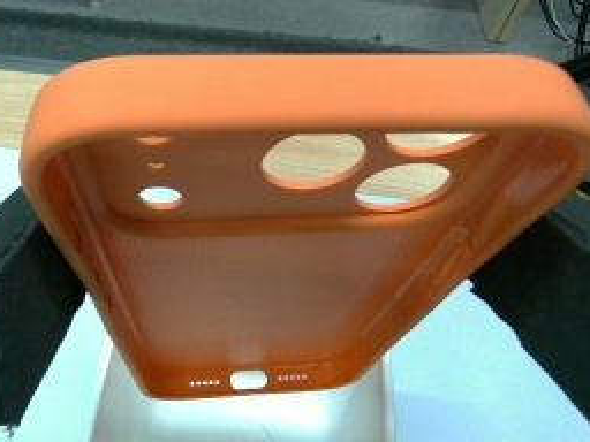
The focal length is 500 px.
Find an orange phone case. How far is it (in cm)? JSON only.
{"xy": [300, 235], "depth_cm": 8.4}
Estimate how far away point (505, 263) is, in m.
0.09
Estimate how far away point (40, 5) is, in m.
1.49
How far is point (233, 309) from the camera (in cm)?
11.7
